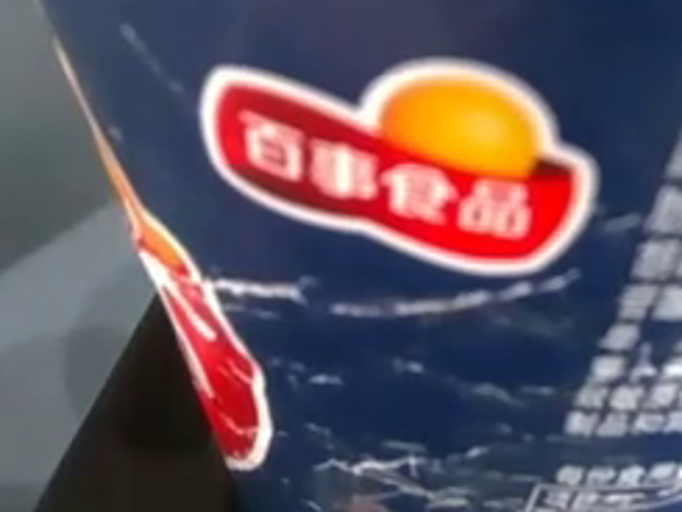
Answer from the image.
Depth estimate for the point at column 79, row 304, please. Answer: 0.272 metres.
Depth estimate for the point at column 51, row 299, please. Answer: 0.272 metres.
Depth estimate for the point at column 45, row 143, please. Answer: 0.306 metres.
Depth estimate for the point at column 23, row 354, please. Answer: 0.260 metres.
